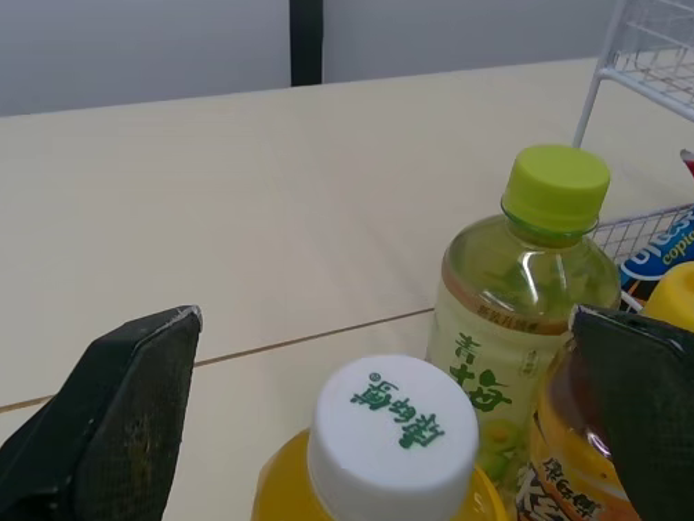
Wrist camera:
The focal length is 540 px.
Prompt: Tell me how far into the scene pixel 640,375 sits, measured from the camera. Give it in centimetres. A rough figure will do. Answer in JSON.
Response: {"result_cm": 8}

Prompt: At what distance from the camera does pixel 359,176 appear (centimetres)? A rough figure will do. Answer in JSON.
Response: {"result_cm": 46}

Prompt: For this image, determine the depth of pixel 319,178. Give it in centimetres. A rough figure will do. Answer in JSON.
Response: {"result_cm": 46}

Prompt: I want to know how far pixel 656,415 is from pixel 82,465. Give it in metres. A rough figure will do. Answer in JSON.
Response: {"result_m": 0.08}

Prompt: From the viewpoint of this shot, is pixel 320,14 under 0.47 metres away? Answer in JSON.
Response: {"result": false}

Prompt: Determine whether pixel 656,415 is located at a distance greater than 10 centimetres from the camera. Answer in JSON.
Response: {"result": false}

